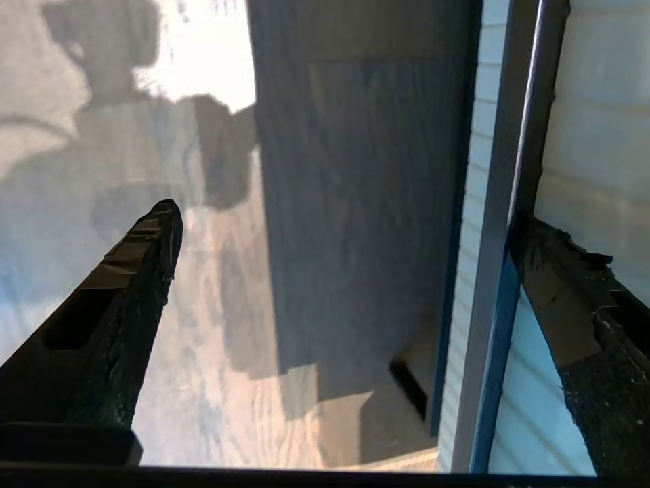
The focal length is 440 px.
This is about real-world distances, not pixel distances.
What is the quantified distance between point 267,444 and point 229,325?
17.1cm

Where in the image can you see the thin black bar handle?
(513, 202)

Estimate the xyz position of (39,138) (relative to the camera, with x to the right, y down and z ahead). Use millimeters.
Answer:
(-222, -82, 328)

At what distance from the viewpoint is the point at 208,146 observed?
0.365m

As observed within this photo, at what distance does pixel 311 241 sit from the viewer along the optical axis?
16.74 inches

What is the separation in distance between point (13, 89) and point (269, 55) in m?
0.193

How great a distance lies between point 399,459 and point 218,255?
0.387 meters

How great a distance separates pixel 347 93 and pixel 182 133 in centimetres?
14.6

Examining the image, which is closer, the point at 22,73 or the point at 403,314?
the point at 22,73

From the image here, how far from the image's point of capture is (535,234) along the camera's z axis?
118 millimetres

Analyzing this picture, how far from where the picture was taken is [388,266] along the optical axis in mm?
461

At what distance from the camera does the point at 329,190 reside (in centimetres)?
41.1

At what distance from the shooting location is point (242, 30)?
0.341m

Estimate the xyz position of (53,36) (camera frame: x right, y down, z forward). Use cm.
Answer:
(-19.7, -15.1, 30.7)

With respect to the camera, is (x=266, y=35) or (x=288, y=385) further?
(x=288, y=385)

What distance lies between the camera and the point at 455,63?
1.311ft

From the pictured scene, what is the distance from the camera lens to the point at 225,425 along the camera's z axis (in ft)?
1.570
